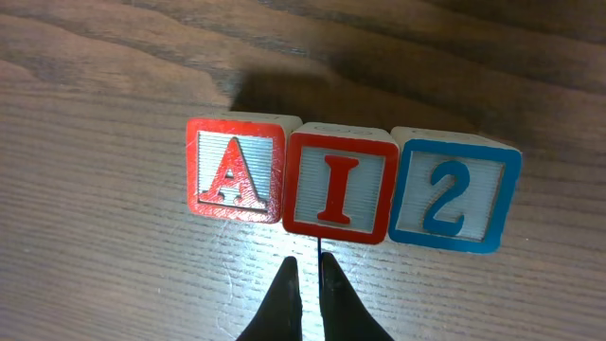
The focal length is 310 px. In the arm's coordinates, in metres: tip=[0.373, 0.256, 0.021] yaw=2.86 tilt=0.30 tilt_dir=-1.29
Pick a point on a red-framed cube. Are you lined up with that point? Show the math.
Red-framed cube: pixel (342, 156)
Where the gripper would land: (311, 243)
Gap right in the image ≈ 0.012 m
Gap up in the image ≈ 0.040 m
Image right, in the arm's axes = (cos(yaw), sin(yaw)) = (cos(2.86), sin(2.86)) = (-0.961, 0.278)
Image up, in the arm's axes = (-sin(yaw), cos(yaw)) = (-0.278, -0.961)
Move = gap right · image right + gap up · image up = 0.012 · (-0.961, 0.278) + 0.040 · (-0.278, -0.961) = (-0.023, -0.035) m
Target = tip + move = (0.373, 0.256) + (-0.023, -0.035) = (0.350, 0.221) m
Distance to move = √((-0.023)² + (-0.035)²) = 0.042 m
Lined up (within 0.02 m)? 0.042 ≥ 0.02, so no
